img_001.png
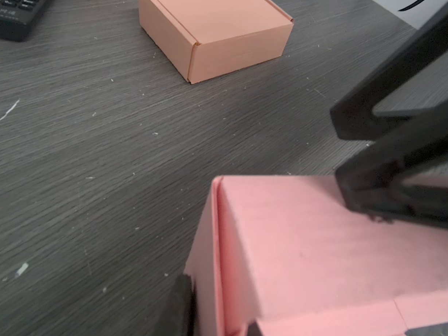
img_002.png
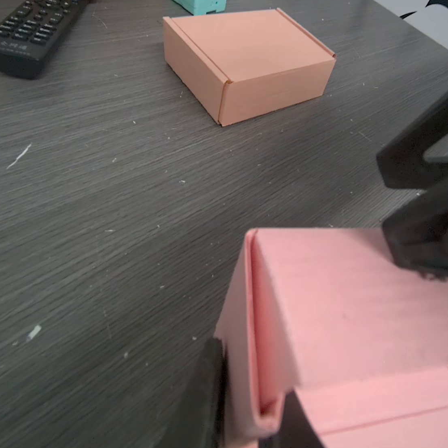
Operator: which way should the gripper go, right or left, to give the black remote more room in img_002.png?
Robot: right
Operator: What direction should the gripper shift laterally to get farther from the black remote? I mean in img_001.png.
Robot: right
